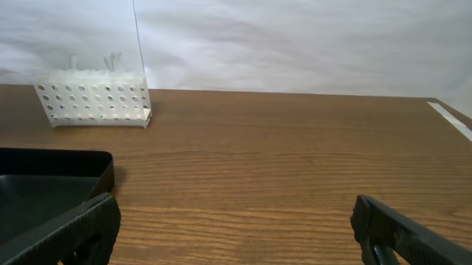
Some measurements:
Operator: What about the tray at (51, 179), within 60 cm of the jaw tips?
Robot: Yes.
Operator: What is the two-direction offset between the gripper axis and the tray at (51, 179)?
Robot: Left by 26.1 cm, then down by 14.1 cm.
